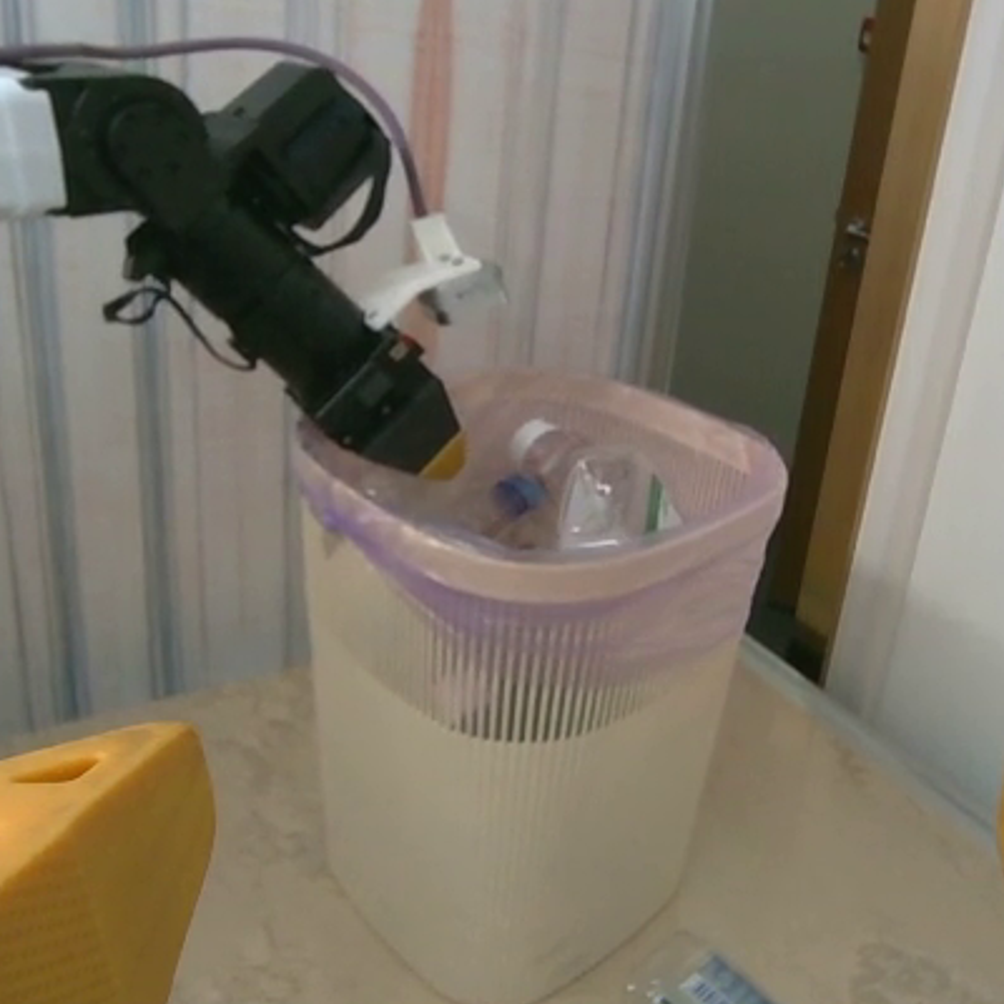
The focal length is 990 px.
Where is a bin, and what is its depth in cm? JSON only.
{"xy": [518, 706], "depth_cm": 47.6}
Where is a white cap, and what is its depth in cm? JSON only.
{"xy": [535, 430], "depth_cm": 69.7}
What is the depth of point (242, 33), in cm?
72.2
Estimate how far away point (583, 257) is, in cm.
95.8
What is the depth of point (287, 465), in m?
0.855
